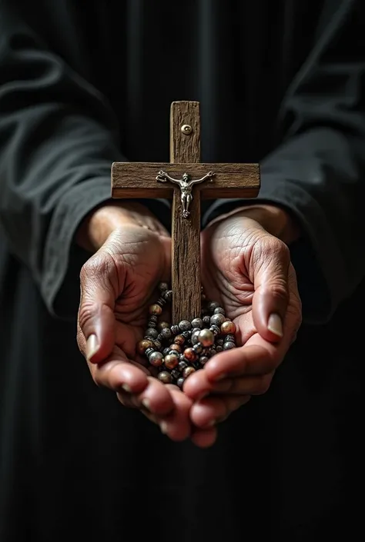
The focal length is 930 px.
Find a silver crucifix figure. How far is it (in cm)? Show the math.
Pixel: (184, 187)
Edges: (160, 171), (192, 194)
Size in pixels = sqrt((192 - 160)^2 + (194 - 171)^2) = 39 px
True size ≈ 3.1 cm
Distance = focal length * true size / size in pixels = 930 * 3.1 / 39 = 73.9 cm
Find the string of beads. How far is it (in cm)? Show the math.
Pixel: (185, 339)
Edges: (141, 354), (232, 321)
Size in pixels = sqrt((232 - 141)^2 + (354 - 321)^2) = 97 px
True size ≈ 7.0 cm
Distance = focal length * true size / size in pixels = 930 * 7.0 / 97 = 67.1 cm
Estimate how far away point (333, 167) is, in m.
0.815
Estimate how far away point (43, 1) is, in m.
0.867
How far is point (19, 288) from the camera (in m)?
0.890
